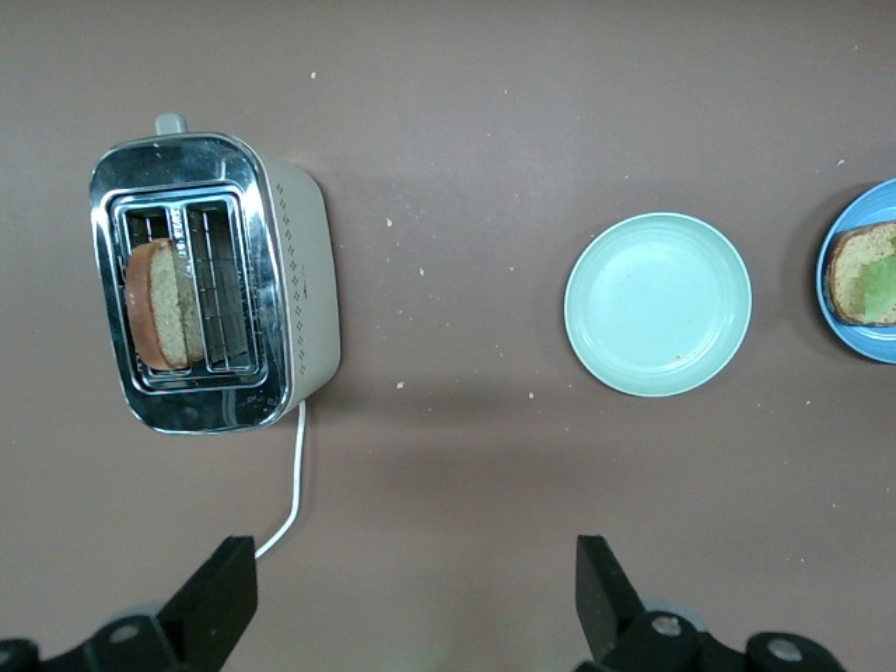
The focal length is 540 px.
Input: Are my finger tips less than 200 millimetres off from the toaster at (301, 280)?
Output: No.
